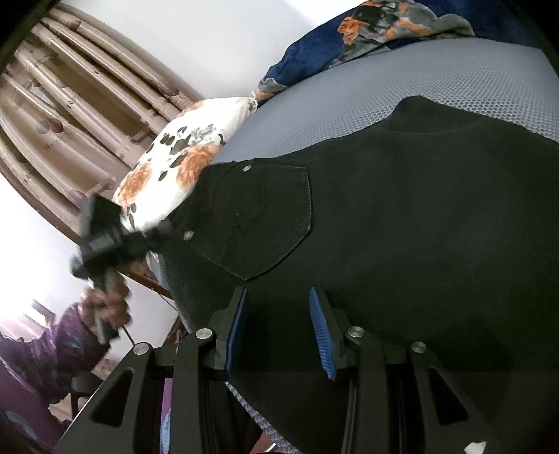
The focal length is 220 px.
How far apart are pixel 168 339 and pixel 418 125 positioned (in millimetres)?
1548

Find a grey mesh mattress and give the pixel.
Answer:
(402, 80)

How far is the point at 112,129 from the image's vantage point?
0.682m

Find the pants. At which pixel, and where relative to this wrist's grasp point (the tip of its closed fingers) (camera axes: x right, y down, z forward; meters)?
(402,227), offset (0.062, -0.040, -0.028)

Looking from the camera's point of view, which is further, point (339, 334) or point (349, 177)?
point (349, 177)

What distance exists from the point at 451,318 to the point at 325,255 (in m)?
0.080

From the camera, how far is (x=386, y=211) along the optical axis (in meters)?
0.111

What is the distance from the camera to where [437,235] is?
0.085 metres

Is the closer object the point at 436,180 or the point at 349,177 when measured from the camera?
the point at 436,180

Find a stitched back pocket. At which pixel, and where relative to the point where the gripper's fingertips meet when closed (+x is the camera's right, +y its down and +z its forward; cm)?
(266, 220), offset (-1.4, -4.8, 4.3)

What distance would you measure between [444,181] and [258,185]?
15.6cm

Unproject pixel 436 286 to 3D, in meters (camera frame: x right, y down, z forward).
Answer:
(0.068, 0.023, 0.076)

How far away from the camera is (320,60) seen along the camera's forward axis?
40.8 centimetres

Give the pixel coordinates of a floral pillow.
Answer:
[175,164]

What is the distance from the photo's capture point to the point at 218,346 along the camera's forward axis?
0.226ft

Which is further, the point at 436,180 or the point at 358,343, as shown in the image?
the point at 436,180

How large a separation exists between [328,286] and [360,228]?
3.8 cm

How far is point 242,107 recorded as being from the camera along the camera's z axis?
25.48 inches

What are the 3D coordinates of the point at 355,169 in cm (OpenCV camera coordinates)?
(5.1, -4.5, 13.9)

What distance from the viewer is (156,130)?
32.53 inches

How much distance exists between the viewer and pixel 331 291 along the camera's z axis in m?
0.112
